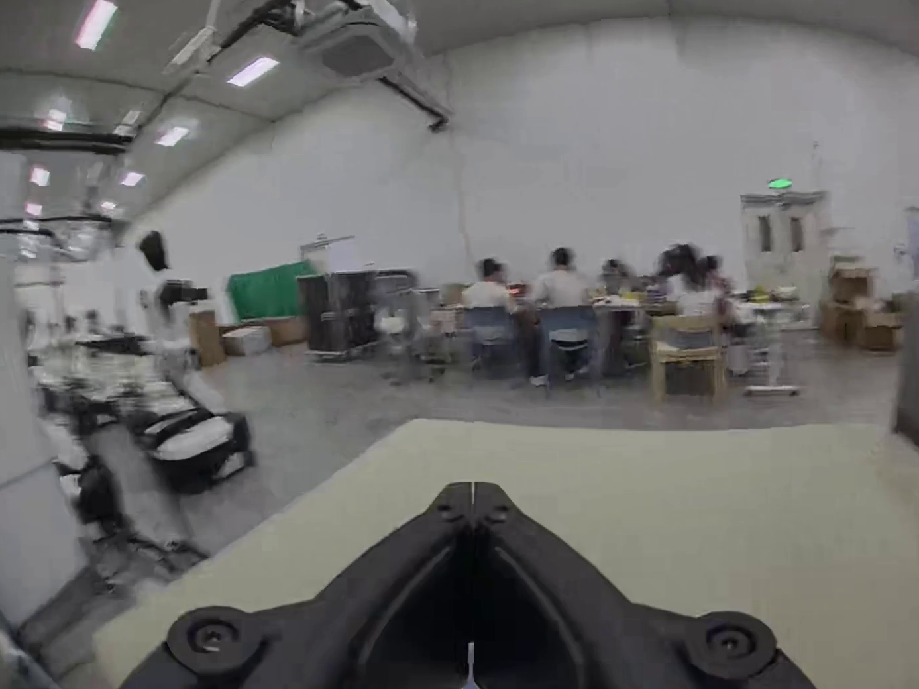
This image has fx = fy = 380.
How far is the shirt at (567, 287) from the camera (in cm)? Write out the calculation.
True span ~ 48.1 cm
Edges: (532, 289), (587, 286)
Span in pixels = sqrt((587 - 532)**2 + (289 - 286)**2) = 55 px
Distance = focal length * true span / span in pixels = 380 * 48.1 / 55 = 332.3 cm
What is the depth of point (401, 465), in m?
1.19
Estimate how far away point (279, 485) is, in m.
1.93
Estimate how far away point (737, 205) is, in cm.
470.1
